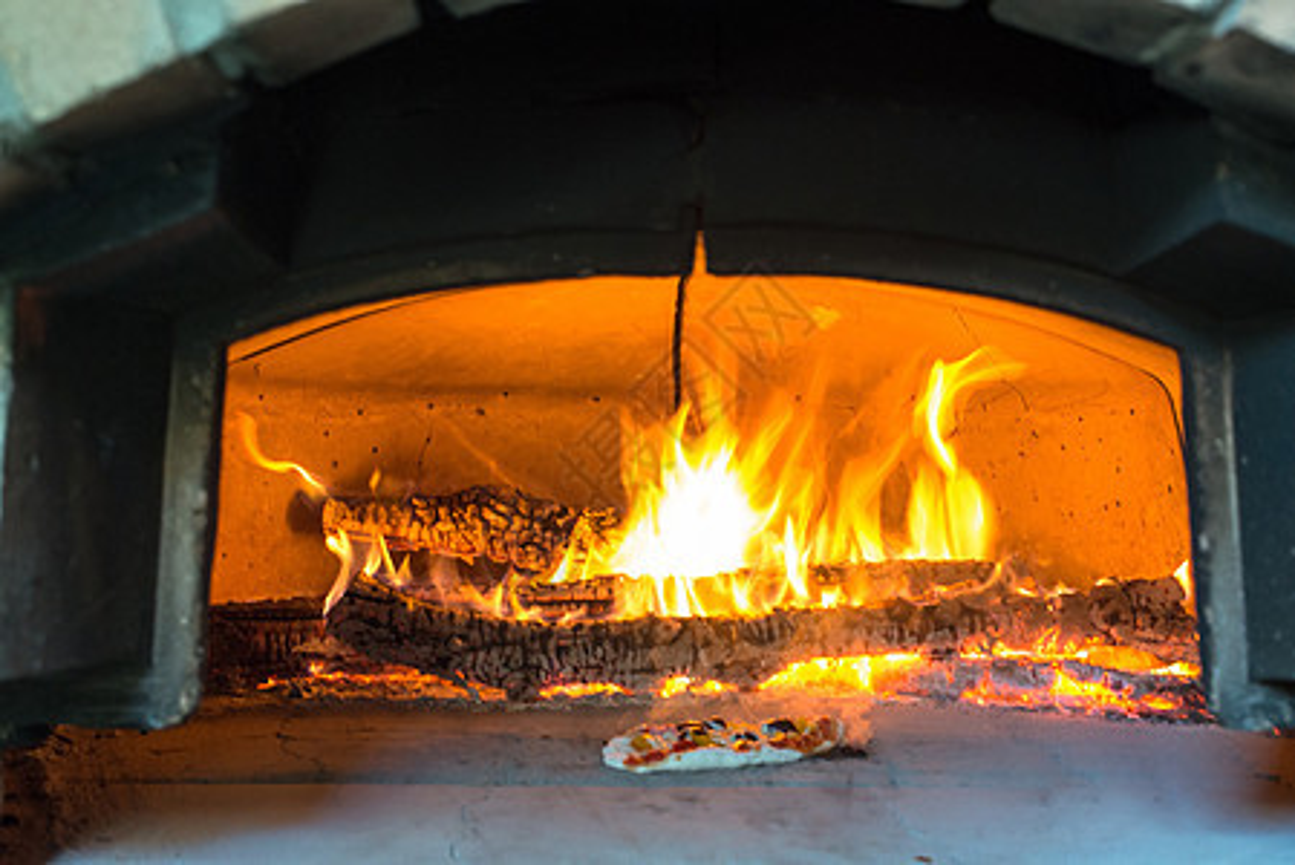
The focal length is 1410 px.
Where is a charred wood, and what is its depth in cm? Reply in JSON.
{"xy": [477, 526], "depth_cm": 121.7}
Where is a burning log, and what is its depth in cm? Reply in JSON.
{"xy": [754, 641], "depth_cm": 108.6}
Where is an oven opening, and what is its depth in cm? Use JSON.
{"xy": [702, 500], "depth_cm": 122.2}
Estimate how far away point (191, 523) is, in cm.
82.5
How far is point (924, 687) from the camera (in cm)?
118.3
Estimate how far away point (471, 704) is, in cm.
115.1
